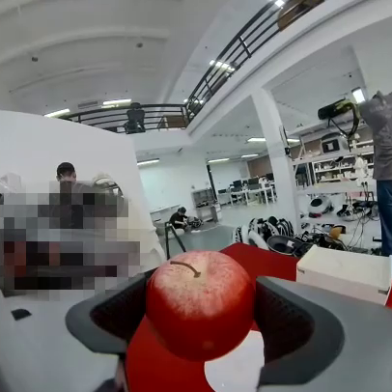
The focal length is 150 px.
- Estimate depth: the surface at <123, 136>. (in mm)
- Approx. 2006 mm
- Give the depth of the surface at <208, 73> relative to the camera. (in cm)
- Approx. 285.5 cm
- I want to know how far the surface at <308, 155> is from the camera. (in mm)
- Approx. 1714 mm
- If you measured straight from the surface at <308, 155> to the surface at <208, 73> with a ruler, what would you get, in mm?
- Approx. 2851 mm
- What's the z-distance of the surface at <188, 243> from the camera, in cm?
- Approx. 319.1 cm
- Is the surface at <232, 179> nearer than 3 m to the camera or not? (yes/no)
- No
